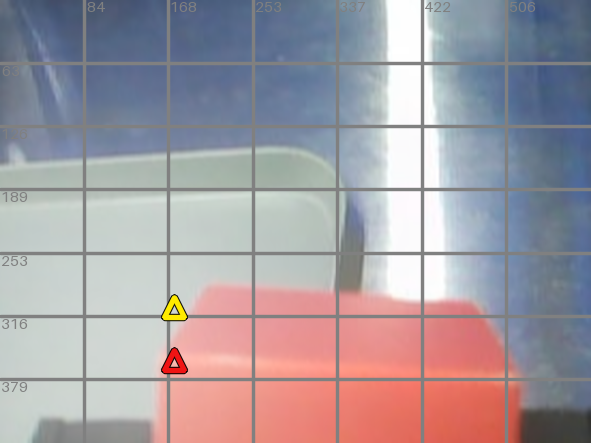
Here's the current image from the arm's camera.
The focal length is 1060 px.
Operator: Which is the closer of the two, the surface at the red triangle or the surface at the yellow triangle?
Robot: the surface at the red triangle
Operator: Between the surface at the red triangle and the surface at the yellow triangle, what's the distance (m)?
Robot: 0.296 m
